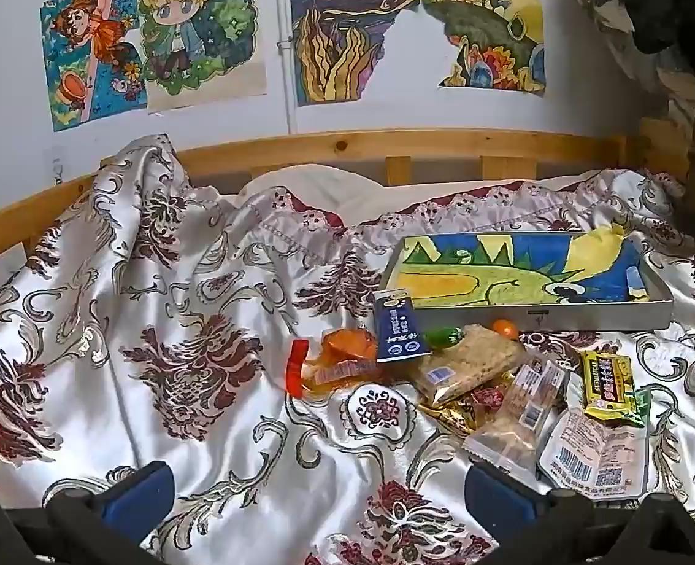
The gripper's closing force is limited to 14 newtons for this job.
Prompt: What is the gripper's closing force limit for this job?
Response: The closing force limit is 14 newtons.

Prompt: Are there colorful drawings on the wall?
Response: Yes, there are colorful drawings on the wall.

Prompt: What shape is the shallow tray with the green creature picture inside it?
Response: Rectangular

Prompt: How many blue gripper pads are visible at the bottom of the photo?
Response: Two

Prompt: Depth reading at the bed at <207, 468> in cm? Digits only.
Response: 30.0

